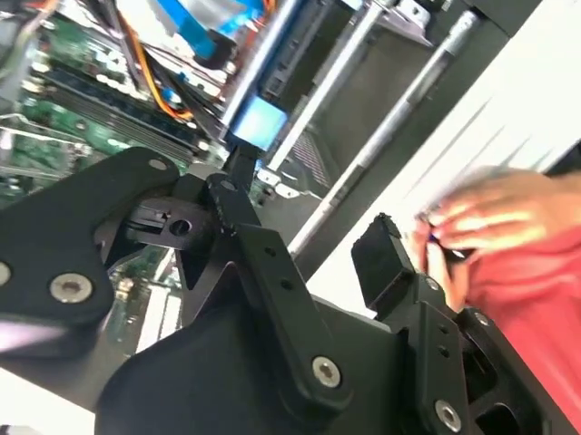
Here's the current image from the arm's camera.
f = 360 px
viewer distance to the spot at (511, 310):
667 millimetres
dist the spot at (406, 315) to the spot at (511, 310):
699 millimetres
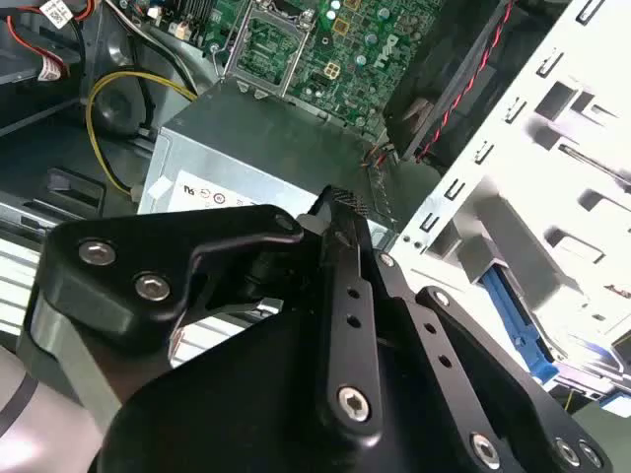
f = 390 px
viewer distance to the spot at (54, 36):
304 millimetres
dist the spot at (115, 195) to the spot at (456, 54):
243 millimetres
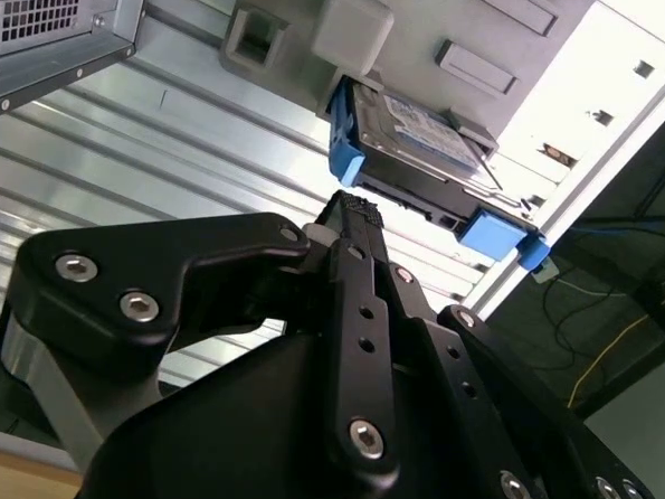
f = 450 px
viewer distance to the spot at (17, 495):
867 millimetres
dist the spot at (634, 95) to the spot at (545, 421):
342 millimetres
